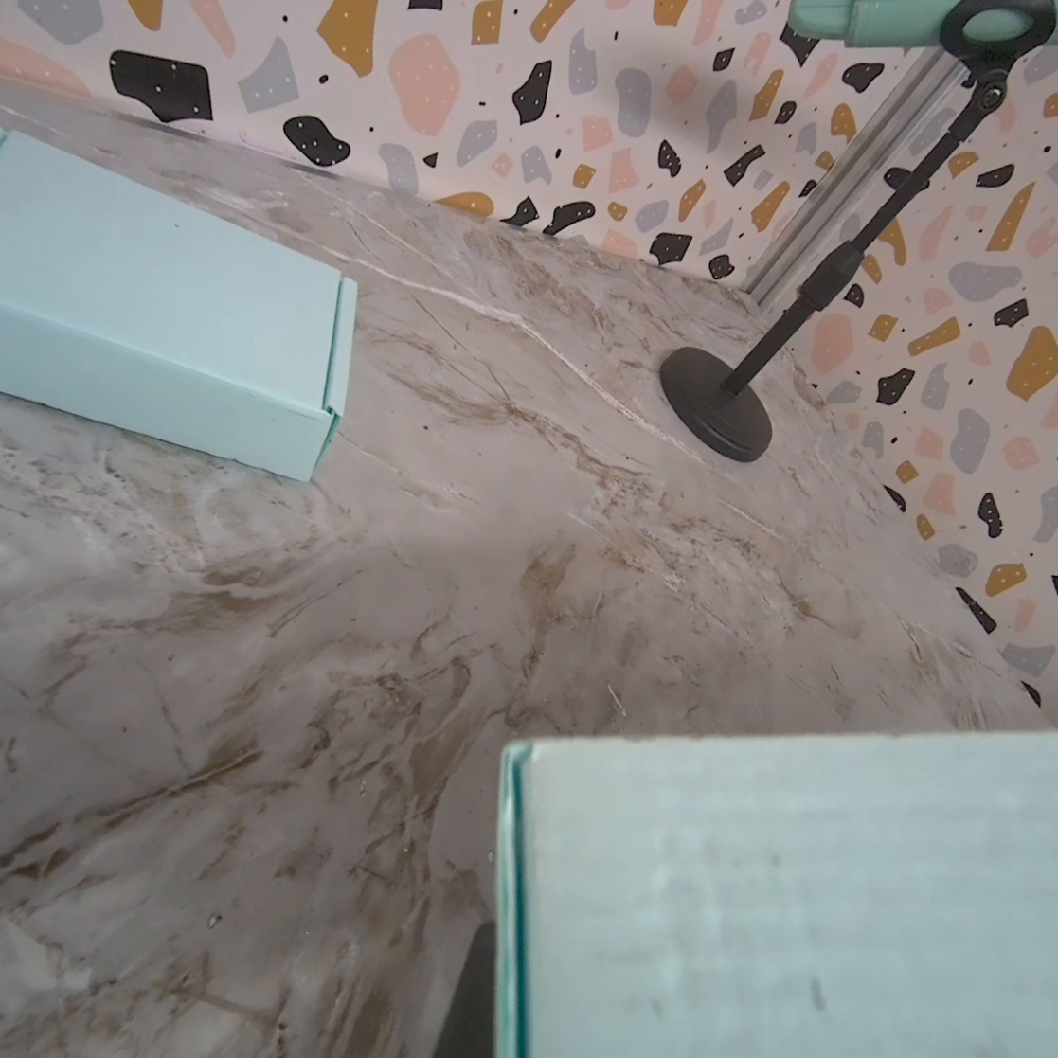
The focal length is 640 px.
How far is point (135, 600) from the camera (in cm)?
24.4
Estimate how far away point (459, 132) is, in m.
0.512
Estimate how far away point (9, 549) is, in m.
0.231
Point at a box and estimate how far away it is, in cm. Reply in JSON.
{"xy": [79, 294], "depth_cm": 24.8}
